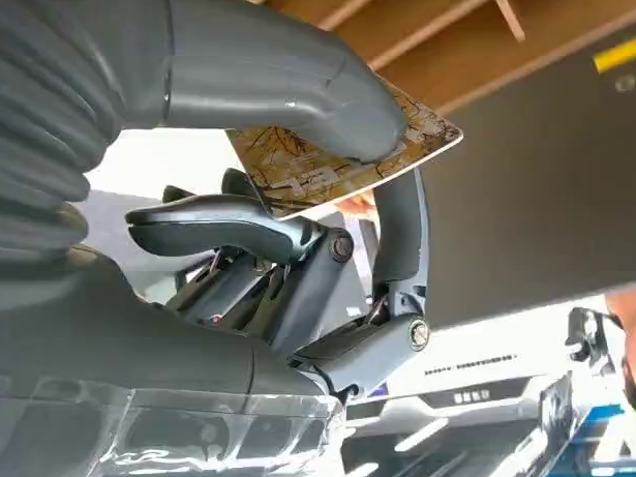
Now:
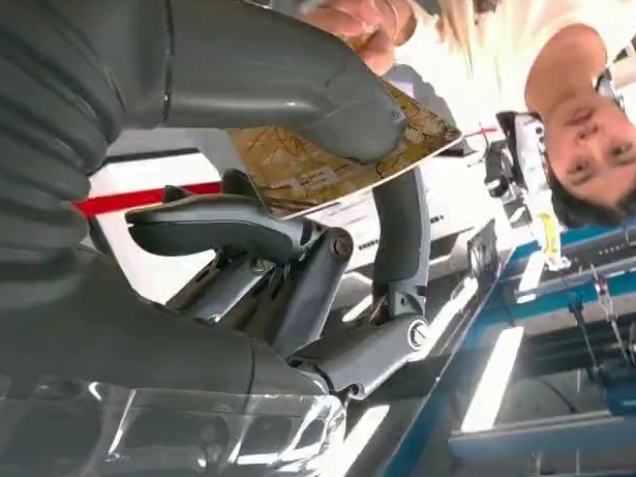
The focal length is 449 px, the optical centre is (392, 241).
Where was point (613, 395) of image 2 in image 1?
out of view
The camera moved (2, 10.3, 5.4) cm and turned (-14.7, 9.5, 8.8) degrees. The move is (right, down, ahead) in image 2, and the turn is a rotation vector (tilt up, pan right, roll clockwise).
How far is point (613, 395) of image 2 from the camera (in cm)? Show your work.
In image 1: out of view, so can't triangulate
Depth by eye: about 200.1 cm
